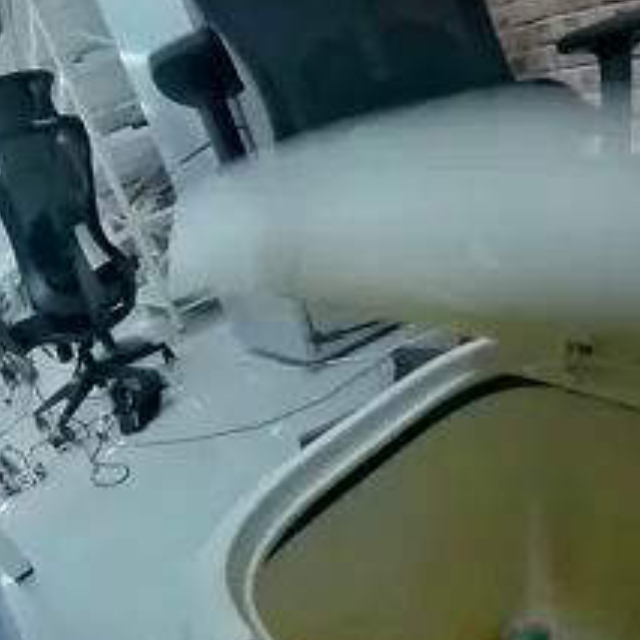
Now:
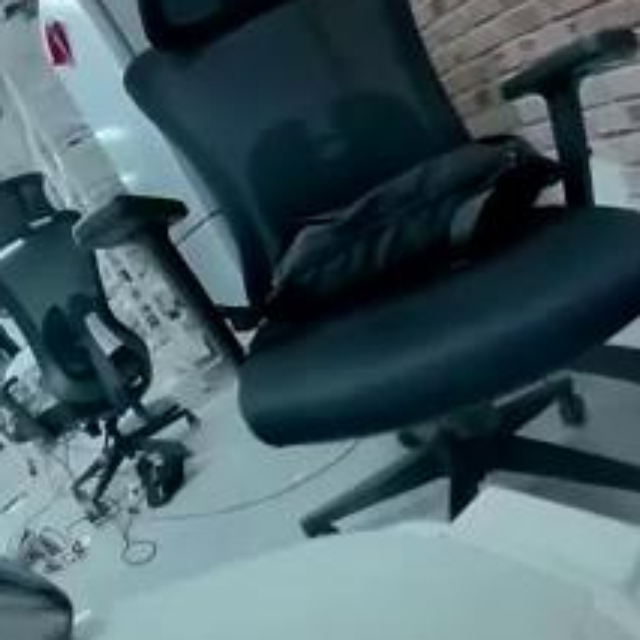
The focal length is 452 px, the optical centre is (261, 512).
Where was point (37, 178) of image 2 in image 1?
[48, 77]
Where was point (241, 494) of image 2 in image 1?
[223, 422]
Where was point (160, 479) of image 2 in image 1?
[136, 404]
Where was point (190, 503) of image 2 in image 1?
[166, 430]
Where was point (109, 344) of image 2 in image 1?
[97, 258]
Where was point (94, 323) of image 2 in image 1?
[84, 234]
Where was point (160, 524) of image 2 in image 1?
[132, 449]
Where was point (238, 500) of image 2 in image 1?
[219, 427]
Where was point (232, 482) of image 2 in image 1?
[213, 411]
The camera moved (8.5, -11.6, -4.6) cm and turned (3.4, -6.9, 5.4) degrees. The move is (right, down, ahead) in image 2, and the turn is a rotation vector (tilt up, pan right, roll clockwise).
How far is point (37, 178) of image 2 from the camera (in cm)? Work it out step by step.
Same point in image 1: (48, 77)
Lens distortion: too large to triangulate
Depth by eye ~ 119.4 cm
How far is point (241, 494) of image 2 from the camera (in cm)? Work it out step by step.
Same point in image 1: (223, 422)
Lens distortion: small
With the camera's turn undone = (223, 422) rotated by (-3.4, 6.9, -5.4) degrees = (271, 451)
Parallax in y = 451 - 494 = -43 px
Pixels from centre = 451 - 512 = -61 px
Depth = (focal length * move down - pixels from centre * move ahead) / parallax = (452 * (-11.6) - (-61) * (-4.6)) / (-43) = (-5243.2 - 280.6) / (-43) = -5523.8 / (-43) = 128.5 cm
